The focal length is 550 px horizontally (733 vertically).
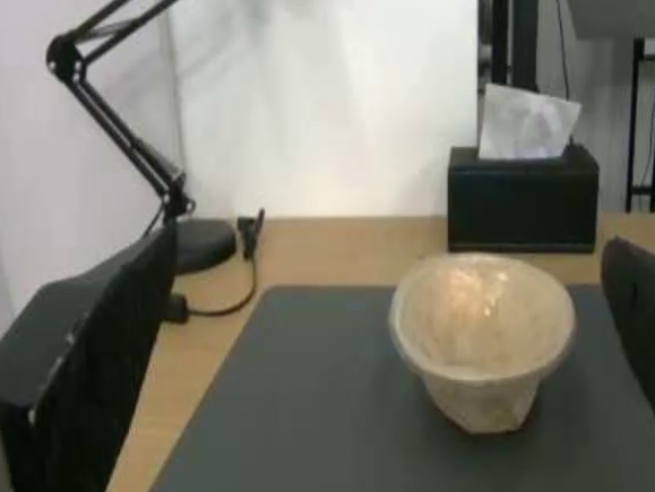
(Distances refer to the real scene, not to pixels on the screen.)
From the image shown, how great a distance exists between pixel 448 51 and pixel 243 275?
0.421 metres

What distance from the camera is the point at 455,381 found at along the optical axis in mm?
385

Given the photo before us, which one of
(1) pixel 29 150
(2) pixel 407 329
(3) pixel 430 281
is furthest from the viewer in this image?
(1) pixel 29 150

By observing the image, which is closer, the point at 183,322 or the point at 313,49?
the point at 183,322

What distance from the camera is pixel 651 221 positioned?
0.828 meters

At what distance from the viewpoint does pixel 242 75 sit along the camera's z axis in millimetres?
968

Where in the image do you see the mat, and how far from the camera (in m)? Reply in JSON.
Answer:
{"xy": [312, 482], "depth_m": 0.418}

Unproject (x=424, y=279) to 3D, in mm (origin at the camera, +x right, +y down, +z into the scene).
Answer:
(96, 24, 537)

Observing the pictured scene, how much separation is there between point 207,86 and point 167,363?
50.5 centimetres

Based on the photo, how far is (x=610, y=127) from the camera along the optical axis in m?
2.832

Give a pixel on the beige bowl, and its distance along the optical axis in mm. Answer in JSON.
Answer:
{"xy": [482, 341], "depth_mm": 515}

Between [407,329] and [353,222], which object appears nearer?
[407,329]

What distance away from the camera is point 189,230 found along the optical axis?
87.9 centimetres

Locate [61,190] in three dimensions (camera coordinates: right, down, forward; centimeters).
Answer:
(-50.9, -8.0, 106.7)

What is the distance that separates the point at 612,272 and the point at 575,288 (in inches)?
22.16

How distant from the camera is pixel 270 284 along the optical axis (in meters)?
0.744

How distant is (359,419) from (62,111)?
32.05 inches

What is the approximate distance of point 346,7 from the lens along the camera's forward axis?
902mm

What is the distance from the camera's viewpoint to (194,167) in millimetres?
1028
